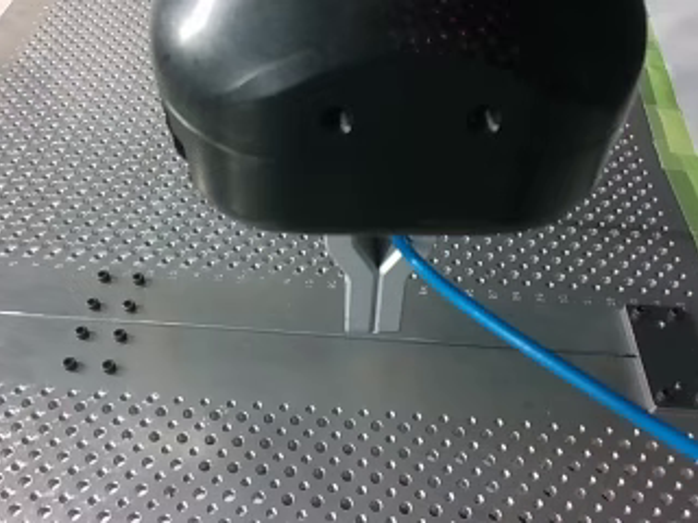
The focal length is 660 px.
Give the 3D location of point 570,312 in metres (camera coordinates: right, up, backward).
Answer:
(0.187, -0.044, -0.568)

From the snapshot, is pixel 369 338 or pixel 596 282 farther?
pixel 596 282

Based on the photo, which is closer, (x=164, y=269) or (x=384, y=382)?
(x=384, y=382)

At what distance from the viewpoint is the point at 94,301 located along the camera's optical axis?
54.8cm

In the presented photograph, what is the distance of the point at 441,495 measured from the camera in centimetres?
45.3

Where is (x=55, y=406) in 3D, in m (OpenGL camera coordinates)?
(-0.219, -0.108, -0.487)

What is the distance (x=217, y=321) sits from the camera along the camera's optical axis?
0.543 m

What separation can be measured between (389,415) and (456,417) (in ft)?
0.165

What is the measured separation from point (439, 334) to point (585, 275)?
0.153 m

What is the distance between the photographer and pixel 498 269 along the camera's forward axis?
0.597 meters

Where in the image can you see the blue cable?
[555, 369]

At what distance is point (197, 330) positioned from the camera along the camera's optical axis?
1.760ft

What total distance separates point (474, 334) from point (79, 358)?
0.317m

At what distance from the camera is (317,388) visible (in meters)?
0.504

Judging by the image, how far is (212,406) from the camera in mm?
489

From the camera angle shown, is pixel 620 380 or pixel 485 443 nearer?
pixel 485 443

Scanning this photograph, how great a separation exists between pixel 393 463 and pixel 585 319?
0.214m

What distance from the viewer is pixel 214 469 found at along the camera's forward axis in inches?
17.95
